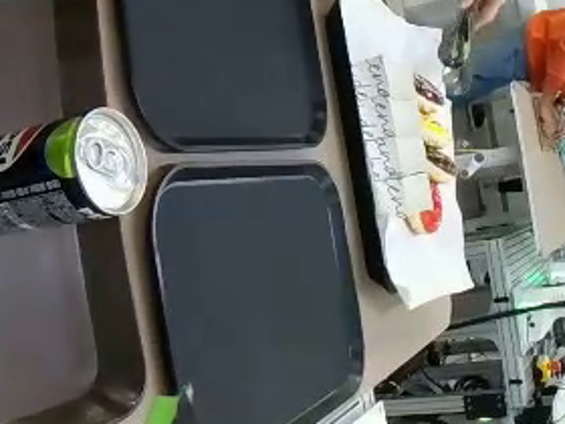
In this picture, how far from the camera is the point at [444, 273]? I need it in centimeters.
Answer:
103.2 centimeters
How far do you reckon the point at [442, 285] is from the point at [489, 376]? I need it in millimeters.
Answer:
1872 millimeters
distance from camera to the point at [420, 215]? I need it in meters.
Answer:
0.983 meters
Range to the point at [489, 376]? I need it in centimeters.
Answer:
271.4 centimeters
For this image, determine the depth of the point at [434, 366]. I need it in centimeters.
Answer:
280.8 centimeters
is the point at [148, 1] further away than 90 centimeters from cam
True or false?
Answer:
False
